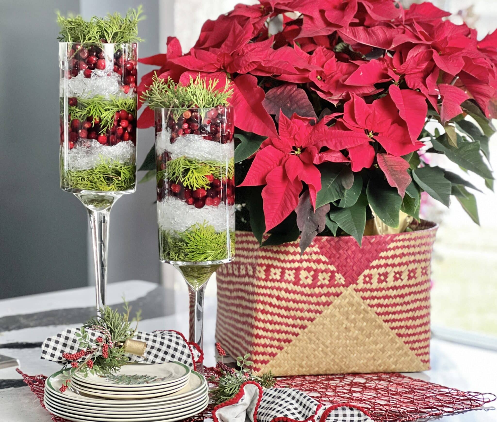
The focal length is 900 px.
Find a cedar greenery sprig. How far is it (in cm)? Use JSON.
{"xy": [186, 94], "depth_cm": 117.8}
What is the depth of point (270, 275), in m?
1.306
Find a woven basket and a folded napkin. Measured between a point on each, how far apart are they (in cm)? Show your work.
Woven basket: pixel (329, 303), depth ≈ 132.3 cm
Folded napkin: pixel (151, 355), depth ≈ 124.7 cm
Offset in the image plane ≈ 26.0 cm
Depth offset = 132.3 - 124.7 = 7.6 cm
Straight-line distance = √(offset in the image plane² + depth offset²) = √(26.0² + 7.6²) = 27.1 cm
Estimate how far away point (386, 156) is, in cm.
126.7
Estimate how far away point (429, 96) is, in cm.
126.8
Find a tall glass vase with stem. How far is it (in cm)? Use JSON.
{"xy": [98, 136], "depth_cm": 123.6}
